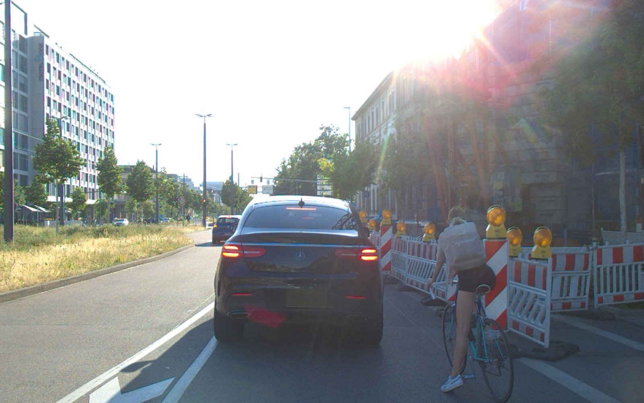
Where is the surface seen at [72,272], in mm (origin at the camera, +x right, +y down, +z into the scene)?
(-5663, 1539, 14630)

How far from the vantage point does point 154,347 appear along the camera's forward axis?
291 inches

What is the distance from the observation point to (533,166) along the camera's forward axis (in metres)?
16.5

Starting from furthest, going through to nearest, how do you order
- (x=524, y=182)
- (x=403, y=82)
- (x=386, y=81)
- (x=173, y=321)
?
(x=386, y=81), (x=403, y=82), (x=524, y=182), (x=173, y=321)

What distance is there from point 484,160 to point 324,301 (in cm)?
1163

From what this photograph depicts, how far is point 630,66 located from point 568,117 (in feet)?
5.80

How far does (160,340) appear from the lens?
7759mm

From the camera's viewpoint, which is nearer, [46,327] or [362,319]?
[362,319]

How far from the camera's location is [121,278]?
14.9m

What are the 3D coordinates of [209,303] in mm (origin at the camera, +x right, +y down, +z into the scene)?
(-1900, 1645, 10947)

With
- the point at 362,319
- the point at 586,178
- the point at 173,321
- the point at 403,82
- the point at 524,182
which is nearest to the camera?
the point at 362,319

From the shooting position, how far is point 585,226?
2139cm

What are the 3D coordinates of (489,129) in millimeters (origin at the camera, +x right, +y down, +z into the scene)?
(3959, -1626, 15411)

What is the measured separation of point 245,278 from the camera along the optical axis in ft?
23.0

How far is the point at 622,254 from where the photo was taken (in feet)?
34.5

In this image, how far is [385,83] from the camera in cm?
5439

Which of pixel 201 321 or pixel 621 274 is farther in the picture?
pixel 621 274

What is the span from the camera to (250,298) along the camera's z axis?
275 inches

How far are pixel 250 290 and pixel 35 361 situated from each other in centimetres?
228

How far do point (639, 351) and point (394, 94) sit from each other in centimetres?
4629

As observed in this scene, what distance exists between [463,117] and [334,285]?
10184mm

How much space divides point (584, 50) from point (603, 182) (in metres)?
5.68

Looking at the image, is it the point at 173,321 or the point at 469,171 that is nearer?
the point at 173,321
